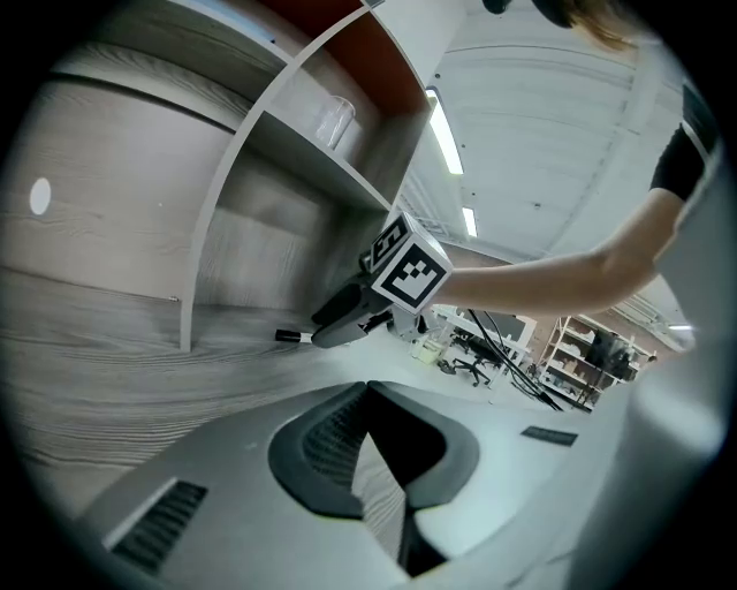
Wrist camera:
[request] What is the distance between the camera and the spot at pixel (483,161)? I need it in m. A rough figure will do.
[reply] 1.78 m
[request] Along the viewing direction, how far away is the spot at pixel (472,178)? I need it in m. A rough figure will do.
[reply] 2.20 m
[request] Which sits in front relative to the camera, the spot at pixel (470,322) or the spot at pixel (312,157)?
[reply] the spot at pixel (312,157)
